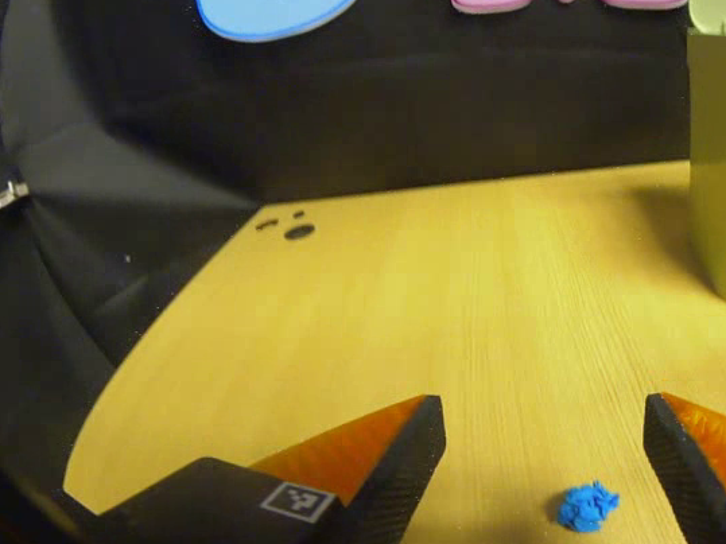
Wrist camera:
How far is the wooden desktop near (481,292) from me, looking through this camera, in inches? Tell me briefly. The camera is 17.6 inches from the wooden desktop near (481,292).
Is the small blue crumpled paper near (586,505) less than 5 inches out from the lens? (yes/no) No
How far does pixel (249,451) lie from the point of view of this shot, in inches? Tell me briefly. I'd say 13.5 inches.
